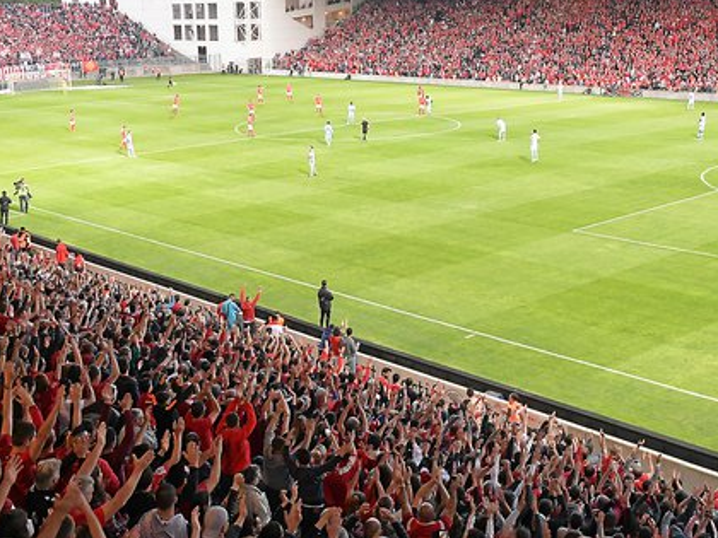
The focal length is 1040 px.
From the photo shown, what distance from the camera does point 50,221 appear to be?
30.7m

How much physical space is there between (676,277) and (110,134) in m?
30.7

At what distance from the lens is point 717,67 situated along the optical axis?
208 feet

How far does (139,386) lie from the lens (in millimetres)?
9904

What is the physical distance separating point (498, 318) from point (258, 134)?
27.5 m

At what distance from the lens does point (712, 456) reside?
1477 cm

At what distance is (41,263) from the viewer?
21772 millimetres

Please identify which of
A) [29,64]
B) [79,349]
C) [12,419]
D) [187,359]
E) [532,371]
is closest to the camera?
[12,419]

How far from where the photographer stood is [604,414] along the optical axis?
17356mm

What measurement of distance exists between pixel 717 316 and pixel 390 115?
33376 millimetres

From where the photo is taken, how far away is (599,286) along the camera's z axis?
24215mm

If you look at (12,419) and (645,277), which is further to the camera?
(645,277)

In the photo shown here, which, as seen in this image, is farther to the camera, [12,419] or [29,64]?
[29,64]

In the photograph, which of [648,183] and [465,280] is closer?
[465,280]

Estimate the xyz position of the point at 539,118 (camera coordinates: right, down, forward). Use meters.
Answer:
(8.97, -7.51, 52.61)

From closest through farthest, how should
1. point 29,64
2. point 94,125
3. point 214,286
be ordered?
point 214,286 → point 94,125 → point 29,64

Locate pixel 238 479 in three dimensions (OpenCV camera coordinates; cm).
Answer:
(-80, 139, 681)

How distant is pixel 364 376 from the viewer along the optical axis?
16.7m

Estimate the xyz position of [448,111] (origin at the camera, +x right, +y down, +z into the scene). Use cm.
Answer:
(473, -834, 5561)

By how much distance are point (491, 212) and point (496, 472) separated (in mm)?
21098

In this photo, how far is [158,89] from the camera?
6968cm

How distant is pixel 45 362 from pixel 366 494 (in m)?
3.69

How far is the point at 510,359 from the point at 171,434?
12.7 meters
